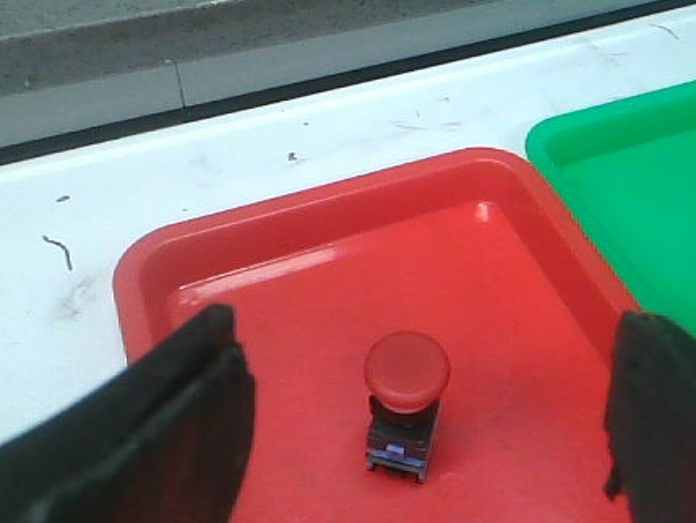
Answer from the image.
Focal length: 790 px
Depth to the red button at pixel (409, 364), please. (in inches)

It's 14 in away.

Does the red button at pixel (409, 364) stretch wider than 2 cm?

Yes.

